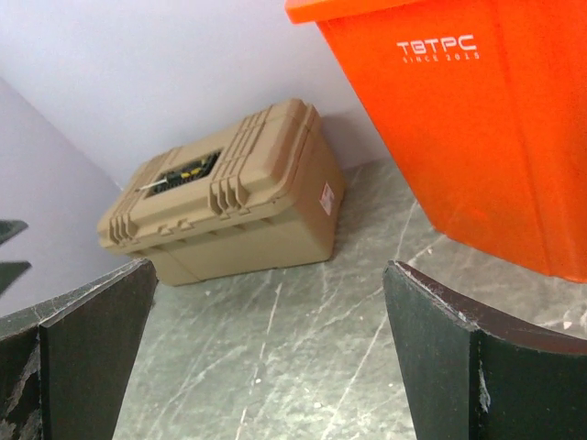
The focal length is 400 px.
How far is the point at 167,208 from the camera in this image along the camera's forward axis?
0.652 metres

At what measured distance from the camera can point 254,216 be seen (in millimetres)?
584

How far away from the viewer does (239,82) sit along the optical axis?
0.759 metres

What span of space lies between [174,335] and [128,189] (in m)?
0.305

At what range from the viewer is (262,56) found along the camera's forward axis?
711mm

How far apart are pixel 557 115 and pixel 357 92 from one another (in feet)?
0.688

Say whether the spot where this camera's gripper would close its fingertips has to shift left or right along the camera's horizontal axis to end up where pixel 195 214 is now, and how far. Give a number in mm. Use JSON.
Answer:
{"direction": "left", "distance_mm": 146}

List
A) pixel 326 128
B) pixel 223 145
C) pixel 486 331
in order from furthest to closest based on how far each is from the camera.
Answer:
pixel 326 128, pixel 223 145, pixel 486 331

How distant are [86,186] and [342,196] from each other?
2.188ft

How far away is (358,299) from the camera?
23.36 inches

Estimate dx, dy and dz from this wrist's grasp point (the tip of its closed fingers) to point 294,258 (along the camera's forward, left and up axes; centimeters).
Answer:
(54.1, -1.1, -4.9)

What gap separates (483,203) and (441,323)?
0.395 meters

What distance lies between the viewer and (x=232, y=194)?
0.580 meters

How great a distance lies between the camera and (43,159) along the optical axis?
0.920 metres

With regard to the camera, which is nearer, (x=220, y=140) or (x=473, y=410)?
(x=473, y=410)

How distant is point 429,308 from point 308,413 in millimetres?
464

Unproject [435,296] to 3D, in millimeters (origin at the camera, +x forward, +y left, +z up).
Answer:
(102, -36, -20)

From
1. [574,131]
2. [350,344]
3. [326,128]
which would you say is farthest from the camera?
[326,128]

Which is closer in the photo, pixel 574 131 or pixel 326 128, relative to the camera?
pixel 574 131

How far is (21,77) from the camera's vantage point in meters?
0.875

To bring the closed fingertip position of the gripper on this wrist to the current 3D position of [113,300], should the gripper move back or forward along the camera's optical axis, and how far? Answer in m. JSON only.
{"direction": "back", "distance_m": 0.035}

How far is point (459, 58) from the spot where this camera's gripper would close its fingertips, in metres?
0.258

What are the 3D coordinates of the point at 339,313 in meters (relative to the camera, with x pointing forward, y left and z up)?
(0.593, -0.068, -0.138)

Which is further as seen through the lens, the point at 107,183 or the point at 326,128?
the point at 107,183

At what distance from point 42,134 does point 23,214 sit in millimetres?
209

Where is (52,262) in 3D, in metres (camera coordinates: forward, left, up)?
(0.884, 0.547, -0.097)

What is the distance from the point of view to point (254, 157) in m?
0.590
